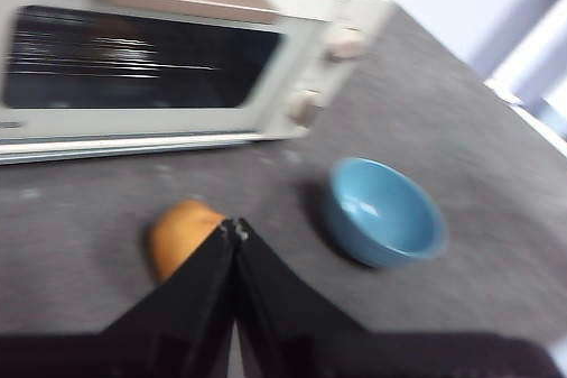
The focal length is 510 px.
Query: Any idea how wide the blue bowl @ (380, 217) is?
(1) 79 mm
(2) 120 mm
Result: 2
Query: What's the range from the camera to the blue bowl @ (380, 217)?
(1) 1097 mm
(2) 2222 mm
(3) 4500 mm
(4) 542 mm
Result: 4
